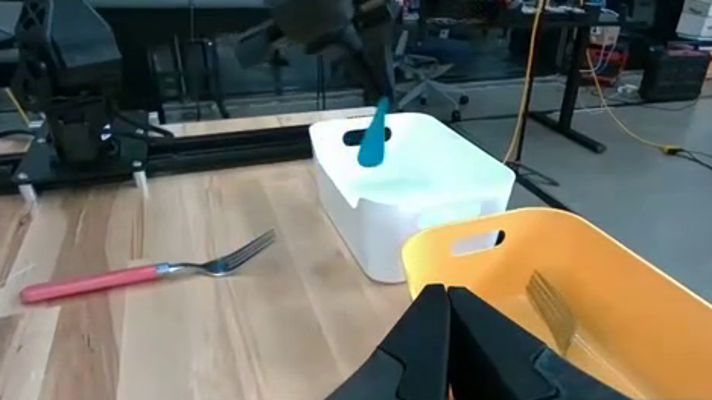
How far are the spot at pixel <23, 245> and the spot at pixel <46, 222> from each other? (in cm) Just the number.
4.0

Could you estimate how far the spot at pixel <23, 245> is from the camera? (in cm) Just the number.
46.7

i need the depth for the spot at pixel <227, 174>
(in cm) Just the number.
60.5

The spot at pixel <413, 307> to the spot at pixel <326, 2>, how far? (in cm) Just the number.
27.0

